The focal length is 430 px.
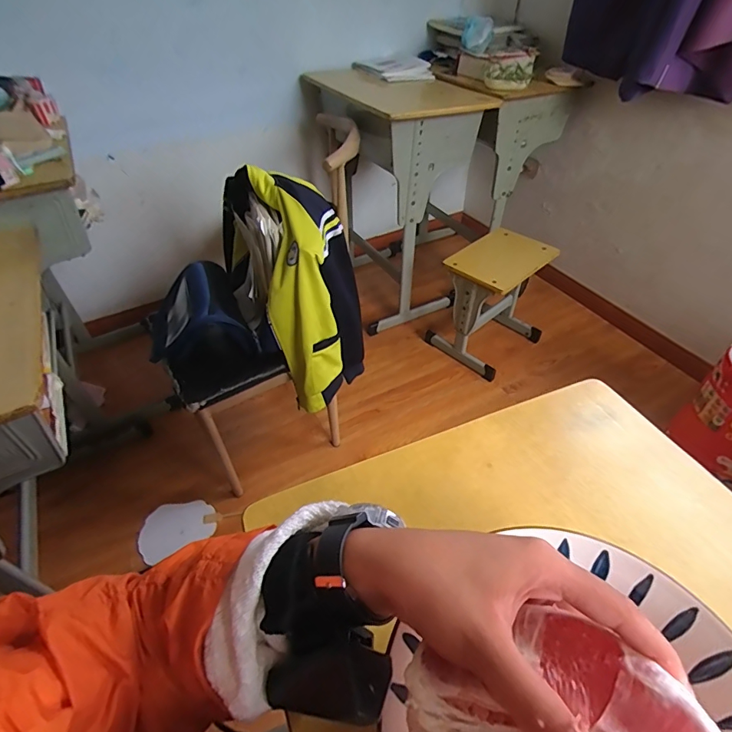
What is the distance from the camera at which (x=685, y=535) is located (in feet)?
1.129

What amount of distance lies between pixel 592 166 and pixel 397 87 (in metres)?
0.754

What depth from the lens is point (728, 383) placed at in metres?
1.023

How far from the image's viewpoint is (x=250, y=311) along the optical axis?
107.0 cm

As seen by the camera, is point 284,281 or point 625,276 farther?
point 625,276

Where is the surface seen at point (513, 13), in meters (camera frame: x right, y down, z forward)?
(0.534, -1.274, 1.544)

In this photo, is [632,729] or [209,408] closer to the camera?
[632,729]

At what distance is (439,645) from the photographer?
19.3cm

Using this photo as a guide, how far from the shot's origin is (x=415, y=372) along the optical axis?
1559 mm

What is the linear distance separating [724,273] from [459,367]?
0.869 m

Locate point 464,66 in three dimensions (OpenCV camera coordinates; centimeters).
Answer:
(31.9, -96.9, 138.2)

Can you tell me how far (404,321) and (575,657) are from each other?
61.17 inches

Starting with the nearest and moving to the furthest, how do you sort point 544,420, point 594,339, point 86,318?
point 544,420 → point 594,339 → point 86,318

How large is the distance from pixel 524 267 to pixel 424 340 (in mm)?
464

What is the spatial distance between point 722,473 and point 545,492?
107.0 cm

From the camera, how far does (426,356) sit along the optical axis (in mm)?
1612

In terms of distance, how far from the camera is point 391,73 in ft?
4.494

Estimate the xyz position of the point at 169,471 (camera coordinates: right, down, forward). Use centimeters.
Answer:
(-61.9, 33.3, 134.9)

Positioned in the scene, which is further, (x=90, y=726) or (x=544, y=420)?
(x=544, y=420)

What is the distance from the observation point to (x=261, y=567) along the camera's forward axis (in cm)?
23.4

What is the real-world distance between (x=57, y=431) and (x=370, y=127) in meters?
1.083

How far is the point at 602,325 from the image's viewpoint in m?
1.697

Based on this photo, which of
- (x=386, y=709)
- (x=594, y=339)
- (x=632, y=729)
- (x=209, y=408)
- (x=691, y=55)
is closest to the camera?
(x=632, y=729)
